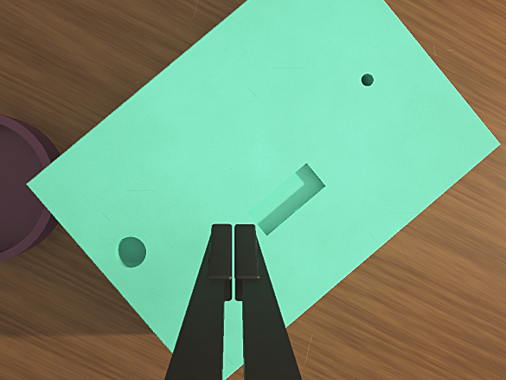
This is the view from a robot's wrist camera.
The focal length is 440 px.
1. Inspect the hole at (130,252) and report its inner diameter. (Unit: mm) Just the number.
13
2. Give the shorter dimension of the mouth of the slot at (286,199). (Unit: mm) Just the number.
13
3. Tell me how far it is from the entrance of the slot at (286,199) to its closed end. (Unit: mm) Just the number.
4
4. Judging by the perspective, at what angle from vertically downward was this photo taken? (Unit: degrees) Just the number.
5
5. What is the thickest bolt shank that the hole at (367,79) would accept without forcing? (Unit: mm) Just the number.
5
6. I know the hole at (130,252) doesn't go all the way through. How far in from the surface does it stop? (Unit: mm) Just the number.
9
